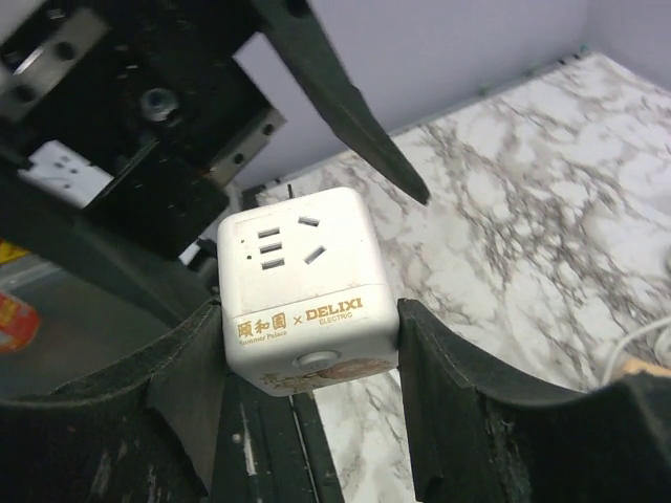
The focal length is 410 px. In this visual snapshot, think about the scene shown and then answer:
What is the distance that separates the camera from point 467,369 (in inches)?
3.38

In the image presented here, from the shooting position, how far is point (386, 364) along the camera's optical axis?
6.04 inches

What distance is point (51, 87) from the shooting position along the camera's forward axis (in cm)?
14.4

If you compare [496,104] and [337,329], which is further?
[496,104]

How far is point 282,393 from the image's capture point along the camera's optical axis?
158 mm

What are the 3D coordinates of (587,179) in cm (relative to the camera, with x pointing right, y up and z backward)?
(37.5, 11.3, -61.3)

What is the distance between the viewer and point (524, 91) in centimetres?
75.8

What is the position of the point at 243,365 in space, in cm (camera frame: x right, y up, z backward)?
(-3.0, -3.5, -12.8)

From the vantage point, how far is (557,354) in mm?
483

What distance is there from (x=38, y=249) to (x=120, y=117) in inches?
2.37

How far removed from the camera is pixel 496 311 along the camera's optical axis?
1.744ft

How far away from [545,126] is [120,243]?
72.6 cm

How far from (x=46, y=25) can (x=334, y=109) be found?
9.9cm

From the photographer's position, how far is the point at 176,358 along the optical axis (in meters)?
0.094

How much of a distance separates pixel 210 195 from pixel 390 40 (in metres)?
0.619

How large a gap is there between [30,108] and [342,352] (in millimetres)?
139

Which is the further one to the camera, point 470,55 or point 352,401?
point 470,55

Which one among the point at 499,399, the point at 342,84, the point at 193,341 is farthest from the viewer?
the point at 342,84

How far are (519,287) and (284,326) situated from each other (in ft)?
1.599

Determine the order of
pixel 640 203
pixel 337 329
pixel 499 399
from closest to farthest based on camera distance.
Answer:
pixel 499 399 → pixel 337 329 → pixel 640 203

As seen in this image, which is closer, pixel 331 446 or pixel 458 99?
pixel 331 446

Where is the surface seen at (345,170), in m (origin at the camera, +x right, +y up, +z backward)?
(0.012, 0.154, -0.753)

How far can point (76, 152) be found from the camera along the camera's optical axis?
0.531 ft
